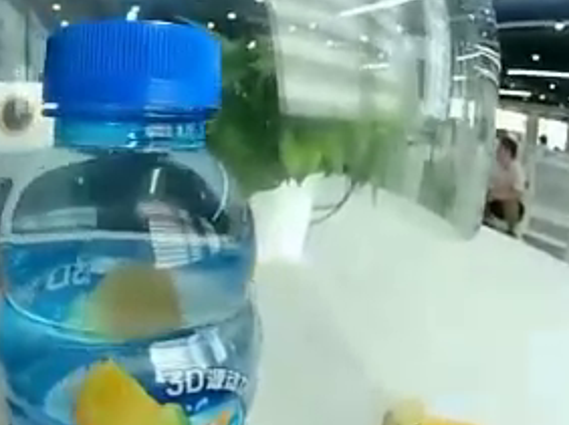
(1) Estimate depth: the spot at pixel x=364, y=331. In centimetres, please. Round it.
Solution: around 44 cm
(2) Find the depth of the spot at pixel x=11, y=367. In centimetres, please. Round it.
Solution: around 8 cm
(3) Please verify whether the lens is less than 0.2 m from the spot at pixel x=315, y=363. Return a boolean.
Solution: false
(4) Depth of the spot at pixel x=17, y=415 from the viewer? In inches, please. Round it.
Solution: around 3 in
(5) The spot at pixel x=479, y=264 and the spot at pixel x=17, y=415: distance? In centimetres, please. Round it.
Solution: around 77 cm
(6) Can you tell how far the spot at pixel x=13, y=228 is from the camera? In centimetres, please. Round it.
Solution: around 8 cm
